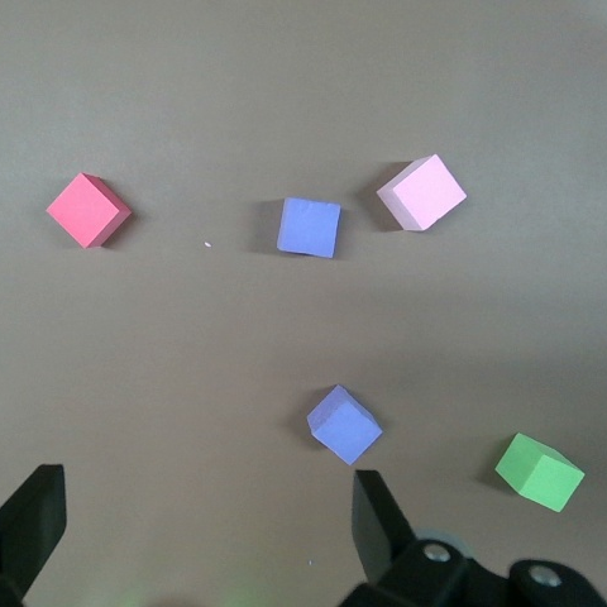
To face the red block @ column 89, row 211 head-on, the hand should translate 16.0 cm to the left and 13.7 cm up.
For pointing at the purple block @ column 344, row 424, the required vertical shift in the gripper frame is down.
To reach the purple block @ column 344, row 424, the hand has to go right.
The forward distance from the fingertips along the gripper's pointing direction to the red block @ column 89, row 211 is 39.6 cm.
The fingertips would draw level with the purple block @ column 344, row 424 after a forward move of 40.3 cm.
